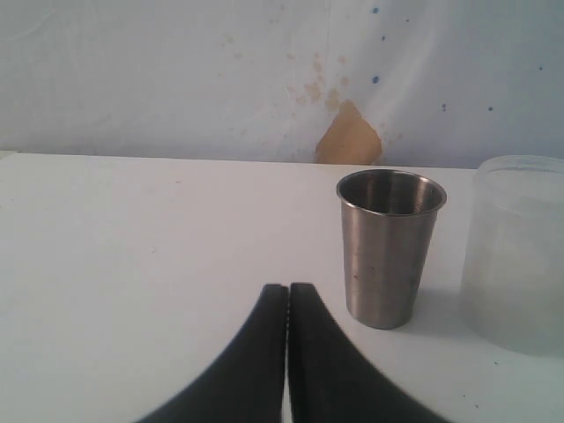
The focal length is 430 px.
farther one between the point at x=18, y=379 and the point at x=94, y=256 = point at x=94, y=256
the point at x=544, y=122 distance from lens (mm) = 704
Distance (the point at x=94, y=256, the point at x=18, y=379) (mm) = 167
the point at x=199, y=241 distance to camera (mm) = 517
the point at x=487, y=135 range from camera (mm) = 722
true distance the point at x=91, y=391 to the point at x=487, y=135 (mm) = 670
